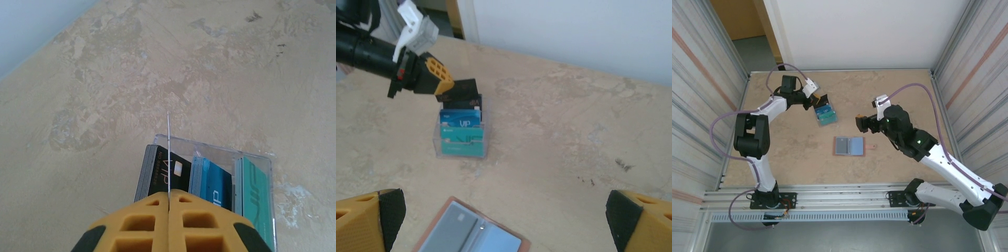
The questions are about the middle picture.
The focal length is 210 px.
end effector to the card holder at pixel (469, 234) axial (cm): 15
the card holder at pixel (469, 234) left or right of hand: left
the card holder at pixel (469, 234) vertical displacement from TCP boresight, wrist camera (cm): down: 23
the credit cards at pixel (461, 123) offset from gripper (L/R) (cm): left: 9
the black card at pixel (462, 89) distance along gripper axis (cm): 32
